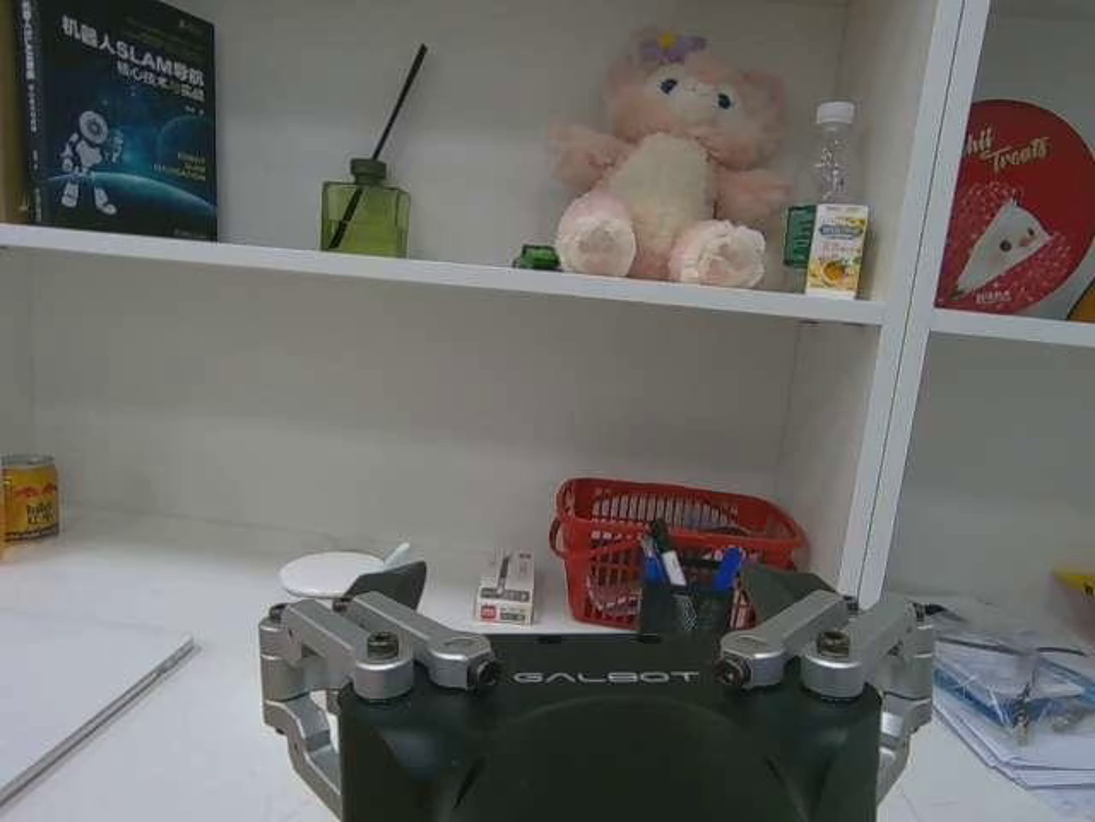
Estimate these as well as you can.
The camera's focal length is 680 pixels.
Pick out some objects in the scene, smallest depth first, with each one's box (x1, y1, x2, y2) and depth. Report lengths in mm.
- white round plate: [279, 551, 387, 599], 505 mm
- black pen holder: [640, 558, 736, 635], 515 mm
- clear plastic bottle: [784, 101, 862, 293], 587 mm
- red plastic basket: [551, 478, 806, 628], 626 mm
- pink teddy bear: [556, 34, 789, 288], 632 mm
- dark blue book: [17, 0, 217, 240], 665 mm
- small white box: [474, 551, 536, 625], 680 mm
- yellow drink can: [0, 456, 60, 541], 712 mm
- green glass bottle: [322, 158, 411, 257], 740 mm

